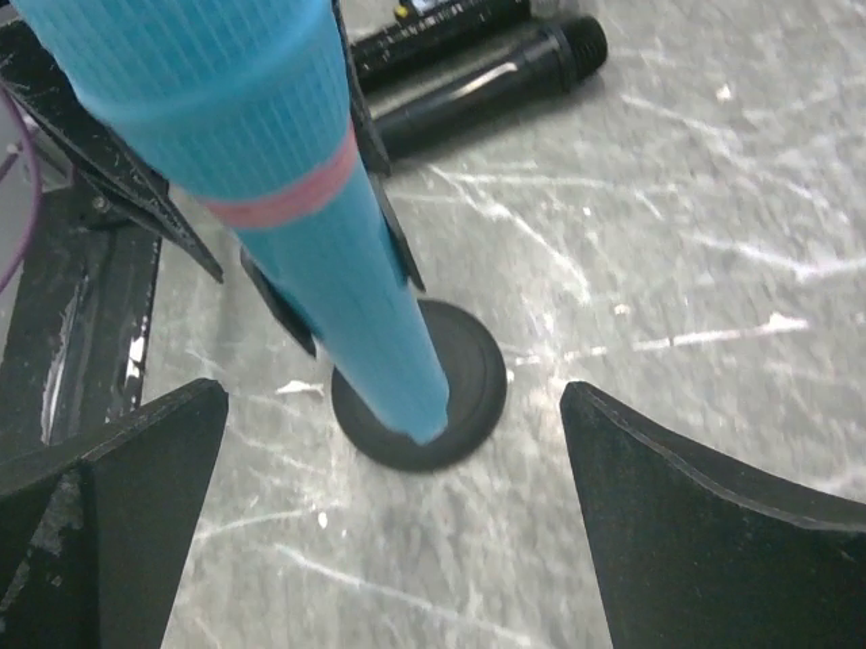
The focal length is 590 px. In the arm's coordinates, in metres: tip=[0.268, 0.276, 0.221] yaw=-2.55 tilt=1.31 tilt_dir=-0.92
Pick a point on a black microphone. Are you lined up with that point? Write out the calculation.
Black microphone: pixel (562, 54)
Where the gripper would land if lowered straight down: (472, 506)
Offset right in the image ≈ 0.078 m
Offset up in the image ≈ 0.291 m
Image right, in the arm's axes = (cos(yaw), sin(yaw)) = (cos(-2.55), sin(-2.55)) = (-0.830, -0.558)
Image up, in the arm's axes = (-sin(yaw), cos(yaw)) = (0.558, -0.830)
Move = offset right · image right + offset up · image up = 0.078 · (-0.830, -0.558) + 0.291 · (0.558, -0.830) = (0.098, -0.285) m
New position = tip + move = (0.268, 0.276) + (0.098, -0.285) = (0.366, -0.009) m
Distance to move = √(0.098² + (-0.285)²) = 0.301 m
Lined up (within 0.02 m)? 0.301 ≥ 0.02, so no
